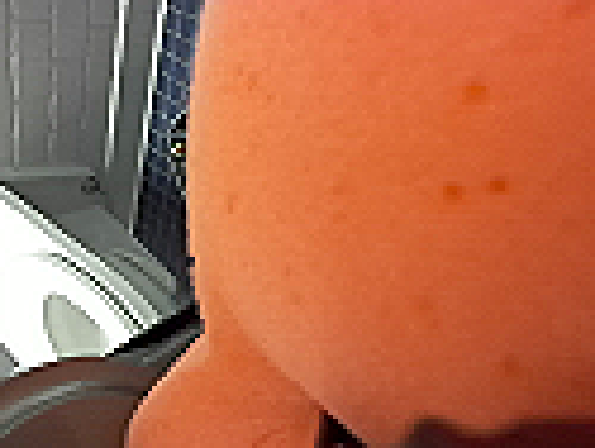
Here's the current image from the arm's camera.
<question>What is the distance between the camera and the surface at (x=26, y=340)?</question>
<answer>101.9 centimetres</answer>
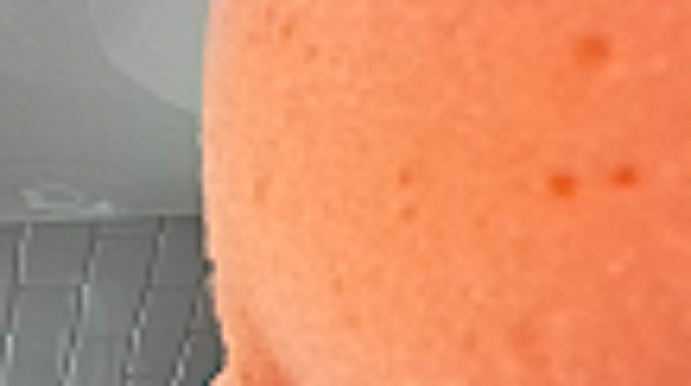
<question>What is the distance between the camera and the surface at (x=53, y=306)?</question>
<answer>73.8 centimetres</answer>
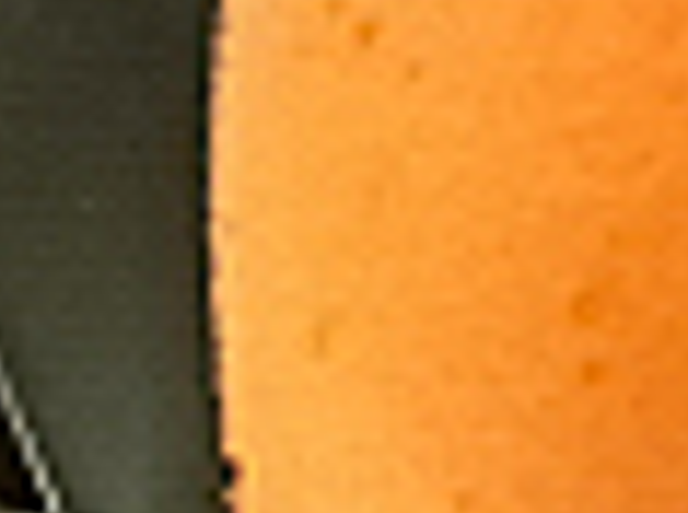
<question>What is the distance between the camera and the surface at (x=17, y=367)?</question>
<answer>44.4 centimetres</answer>
